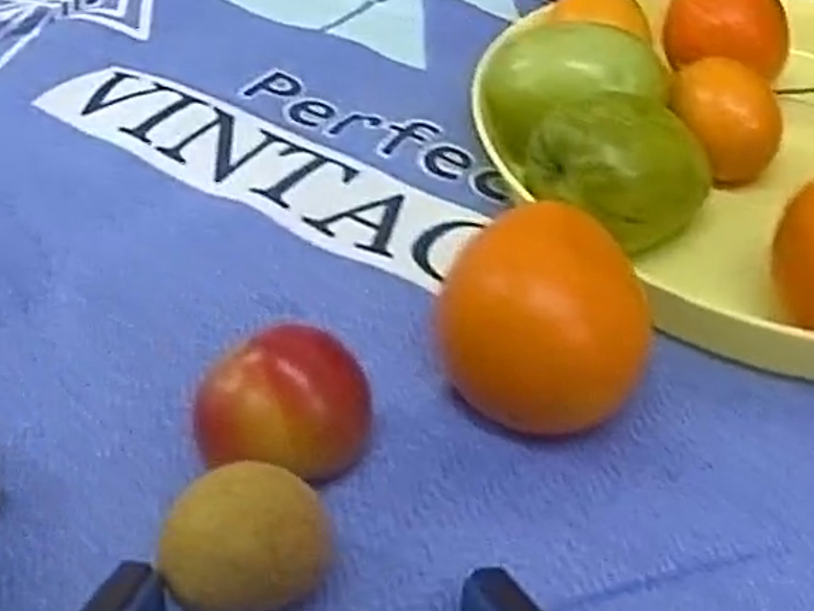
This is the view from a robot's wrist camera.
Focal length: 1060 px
Query: With the origin at the big orange @ (544, 318) and x increasing to the left in the image, is the red-yellow fruit @ (280, 404)'s x coordinate negative or positive?
1) negative
2) positive
Result: 2) positive
Query: Told to pick the object farther left in the photo, which should the robot choose: the red-yellow fruit @ (280, 404) or the big orange @ (544, 318)?
1) the big orange
2) the red-yellow fruit
Result: 2) the red-yellow fruit
